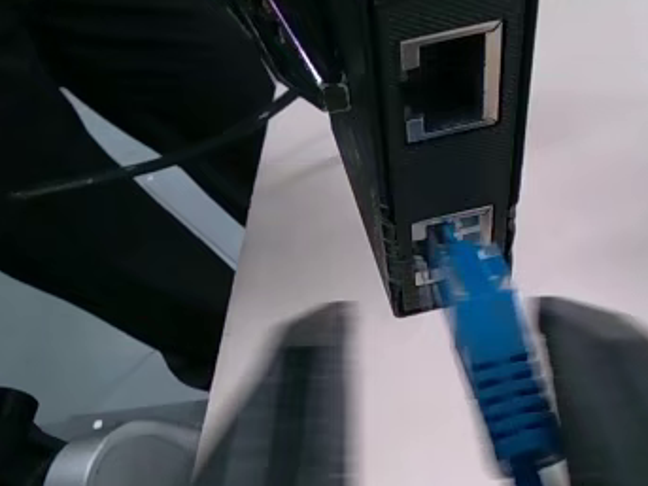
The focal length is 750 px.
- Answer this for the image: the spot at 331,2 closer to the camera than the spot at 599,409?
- No.
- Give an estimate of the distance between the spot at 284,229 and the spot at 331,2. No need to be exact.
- About 7 in.
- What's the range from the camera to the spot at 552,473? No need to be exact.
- About 3 in.
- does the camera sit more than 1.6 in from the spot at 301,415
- Yes.
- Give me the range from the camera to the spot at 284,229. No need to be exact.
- About 11 in.
